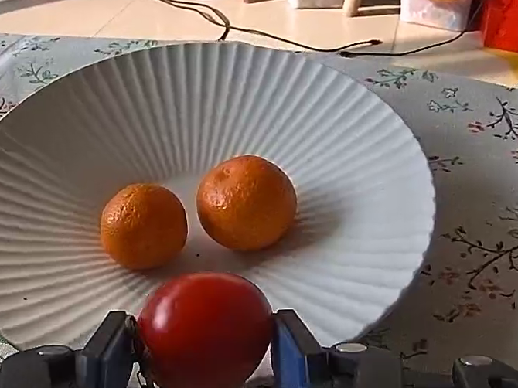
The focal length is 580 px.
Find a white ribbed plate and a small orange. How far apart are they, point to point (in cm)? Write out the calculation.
White ribbed plate: at (164, 114), depth ≈ 30.3 cm
Small orange: at (245, 197), depth ≈ 23.2 cm
Gap across the image ≈ 5.7 cm
Depth gap = 30.3 − 23.2 = 7.1 cm
Distance = √(gap across the image² + depth gap²) = √(5.7² + 7.1²) = 9.1 cm
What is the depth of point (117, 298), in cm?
22.6
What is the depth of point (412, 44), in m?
1.023
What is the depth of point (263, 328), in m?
0.138
